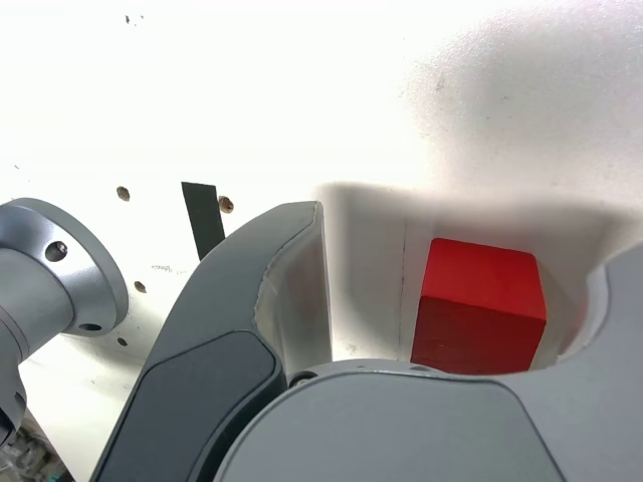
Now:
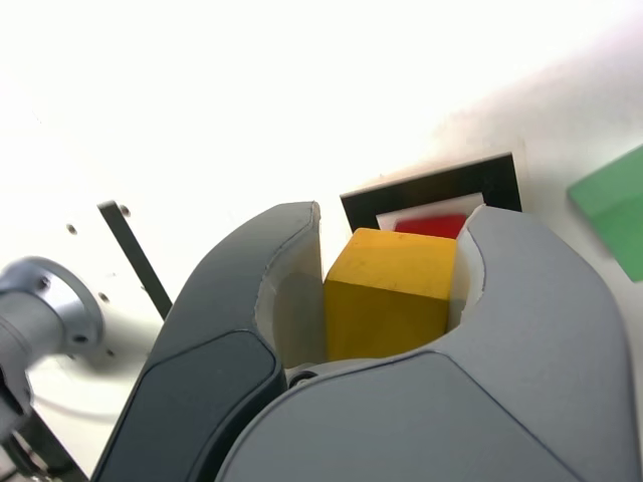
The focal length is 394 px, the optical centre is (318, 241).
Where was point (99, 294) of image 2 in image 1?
[136, 283]
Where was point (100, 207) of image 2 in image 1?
[186, 185]
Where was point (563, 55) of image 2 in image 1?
out of view
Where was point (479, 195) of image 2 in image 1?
out of view
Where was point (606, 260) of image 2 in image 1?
out of view
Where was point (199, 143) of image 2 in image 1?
[413, 169]
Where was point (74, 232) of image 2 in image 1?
[127, 198]
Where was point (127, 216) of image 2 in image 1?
[225, 211]
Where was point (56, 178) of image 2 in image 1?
[125, 116]
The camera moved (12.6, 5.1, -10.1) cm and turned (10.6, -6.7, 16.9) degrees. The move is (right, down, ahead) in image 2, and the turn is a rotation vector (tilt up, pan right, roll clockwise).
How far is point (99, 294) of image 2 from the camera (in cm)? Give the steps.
Same point in image 1: (136, 283)
Lens distortion: small
Corrected for the turn = (136, 283) rotated by (-10.6, 6.7, -16.9) degrees = (212, 400)
Parallax in x = 212 − 99 = 113 px
Pixels from centre = 212 − 318 = -106 px
Depth = (focal length × move right − pixels from centre × move ahead) ÷ parallax = (394 × 12.6 − (-106) × (-10.1)) ÷ 113 = (4964.4 − 1070.6) ÷ 113 = 3893.8 ÷ 113 = 34.5 cm
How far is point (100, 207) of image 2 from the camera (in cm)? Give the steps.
Same point in image 1: (186, 185)
Lens distortion: small
Corrected for the turn = (186, 185) rotated by (-10.6, 6.7, -16.9) degrees = (235, 291)
Parallax in x = 235 − 100 = 135 px
Pixels from centre = 235 − 318 = -83 px
Depth = (focal length × move right − pixels from centre × move ahead) ÷ parallax = (394 × 12.6 − (-83) × (-10.1)) ÷ 135 = (4964.4 − 838.3) ÷ 135 = 4126.1 ÷ 135 = 30.6 cm
